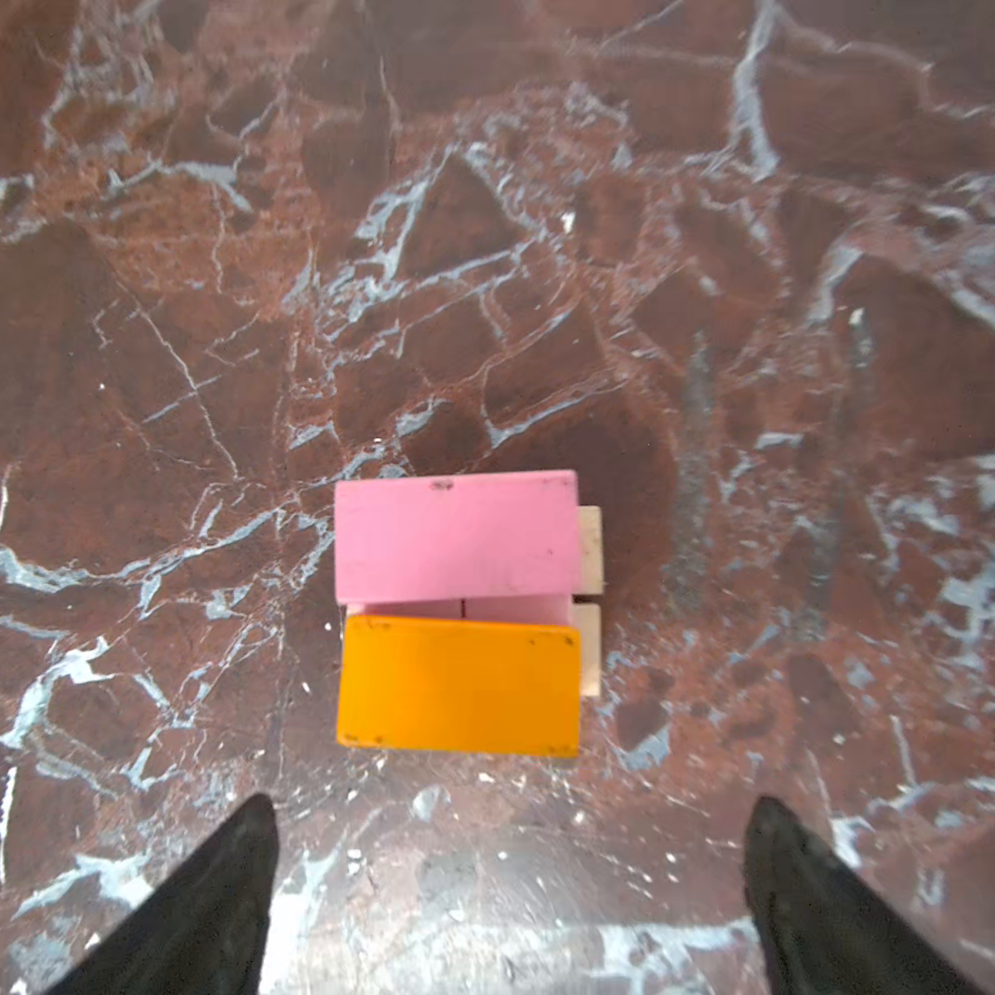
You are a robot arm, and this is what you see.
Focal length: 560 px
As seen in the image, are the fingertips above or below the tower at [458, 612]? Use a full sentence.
In the image, the fingertips are below the tower at [458, 612].
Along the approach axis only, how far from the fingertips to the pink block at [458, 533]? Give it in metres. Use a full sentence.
Ignoring sideways offset, the pink block at [458, 533] is ahead of the fingertips along the approach axis by 0.059 m.
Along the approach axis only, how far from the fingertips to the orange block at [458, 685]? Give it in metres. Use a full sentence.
Ignoring sideways offset, the orange block at [458, 685] is ahead of the fingertips along the approach axis by 0.041 m.
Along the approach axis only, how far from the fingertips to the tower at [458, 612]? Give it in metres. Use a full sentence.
Ignoring sideways offset, the tower at [458, 612] is ahead of the fingertips along the approach axis by 0.061 m.
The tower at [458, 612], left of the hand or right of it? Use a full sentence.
From the hand's current position, the tower at [458, 612] is to the left.
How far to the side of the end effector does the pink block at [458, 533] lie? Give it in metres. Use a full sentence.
Relative to the jaws, the side-to-side position of the pink block at [458, 533] is 0.010 m to the left.
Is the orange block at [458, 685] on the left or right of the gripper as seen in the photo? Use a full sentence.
To center on the orange block at [458, 685], the arm must translate left.
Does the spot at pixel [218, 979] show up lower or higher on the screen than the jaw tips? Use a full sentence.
In the 2D image, the spot at pixel [218, 979] appears lower than the jaw tips.
